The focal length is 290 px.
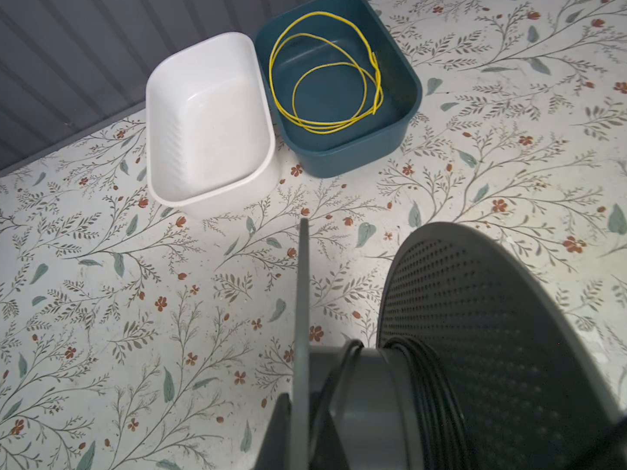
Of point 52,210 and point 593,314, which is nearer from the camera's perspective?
point 593,314

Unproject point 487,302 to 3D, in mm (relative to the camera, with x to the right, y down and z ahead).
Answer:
(57, 21, 99)

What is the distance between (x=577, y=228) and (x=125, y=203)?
0.564 meters

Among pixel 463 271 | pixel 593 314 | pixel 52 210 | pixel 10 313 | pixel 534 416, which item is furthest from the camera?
pixel 52 210

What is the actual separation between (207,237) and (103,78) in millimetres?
338

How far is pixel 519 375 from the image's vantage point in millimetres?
84

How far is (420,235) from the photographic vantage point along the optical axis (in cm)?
15.3

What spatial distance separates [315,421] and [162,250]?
0.366 m

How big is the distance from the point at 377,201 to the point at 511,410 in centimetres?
29.0

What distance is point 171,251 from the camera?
0.378 meters

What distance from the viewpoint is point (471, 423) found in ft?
0.333

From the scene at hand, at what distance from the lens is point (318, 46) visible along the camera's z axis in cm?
46.2

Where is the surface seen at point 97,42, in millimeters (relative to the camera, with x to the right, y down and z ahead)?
(-329, -273, 433)

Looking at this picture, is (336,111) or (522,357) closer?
(522,357)

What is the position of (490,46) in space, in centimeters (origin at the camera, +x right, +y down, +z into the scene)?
(24.3, -24.3, 42.4)

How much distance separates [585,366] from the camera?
67 millimetres

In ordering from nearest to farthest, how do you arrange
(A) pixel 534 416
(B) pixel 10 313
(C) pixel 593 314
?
1. (A) pixel 534 416
2. (C) pixel 593 314
3. (B) pixel 10 313

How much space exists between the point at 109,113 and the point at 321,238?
1.545 feet

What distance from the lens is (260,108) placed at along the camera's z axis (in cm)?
42.9

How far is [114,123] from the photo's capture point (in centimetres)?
48.7

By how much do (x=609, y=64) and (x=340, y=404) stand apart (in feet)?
1.702

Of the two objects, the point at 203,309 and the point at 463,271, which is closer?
the point at 463,271

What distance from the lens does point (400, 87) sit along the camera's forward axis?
1.209 ft
